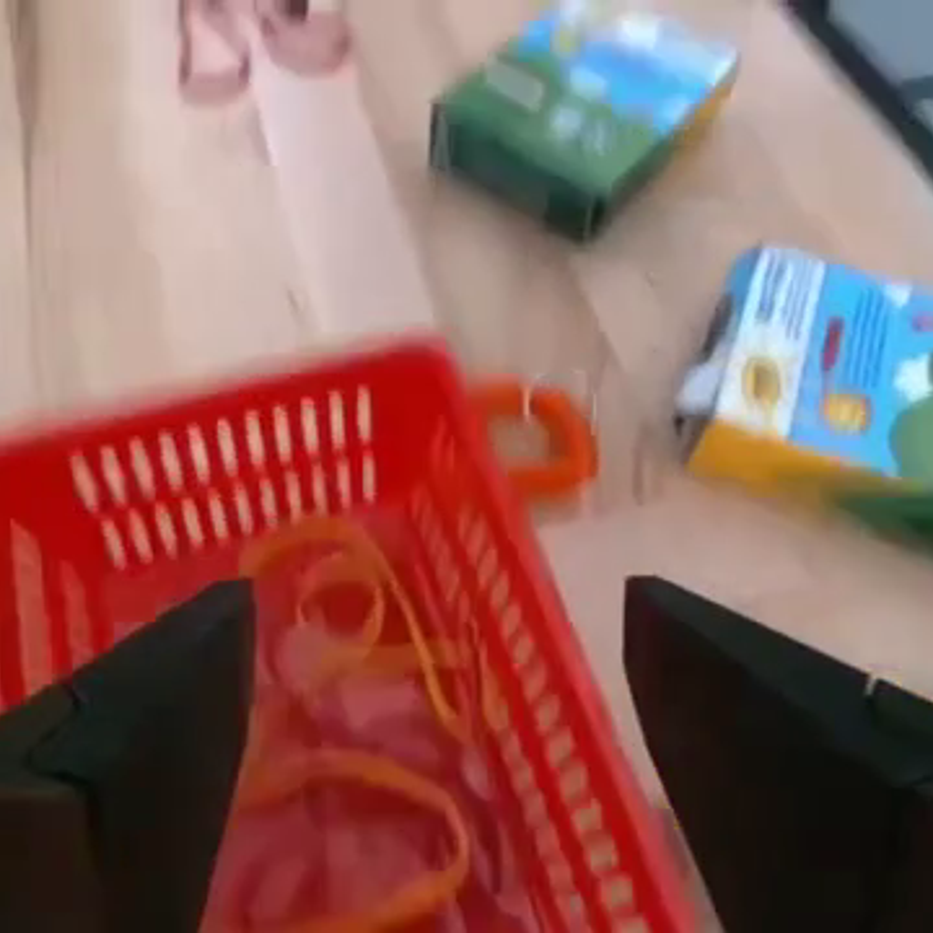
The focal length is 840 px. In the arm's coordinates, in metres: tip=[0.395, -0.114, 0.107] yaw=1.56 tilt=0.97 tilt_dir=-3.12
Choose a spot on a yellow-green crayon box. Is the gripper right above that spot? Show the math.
Yellow-green crayon box: pixel (885, 403)
Where the gripper would land: (437, 815)
Offset right in the picture ≈ 0.128 m
Offset up in the picture ≈ 0.102 m
Picture right, in the arm's axes = (cos(yaw), sin(yaw)) = (cos(1.56), sin(1.56)) = (0.011, 1.000)
Picture up, in the arm's axes = (-sin(yaw), cos(yaw)) = (-1.000, 0.011)
Move = offset right · picture right + offset up · picture up = 0.128 · (0.011, 1.000) + 0.102 · (-1.000, 0.011) = (-0.101, 0.129) m
Goal = tip + move = (0.395, -0.114) + (-0.101, 0.129) = (0.294, 0.015) m
Length of the move = √((-0.101)² + 0.129²) = 0.164 m
Lined up (within 0.02 m)? 0.164 ≥ 0.02, so no
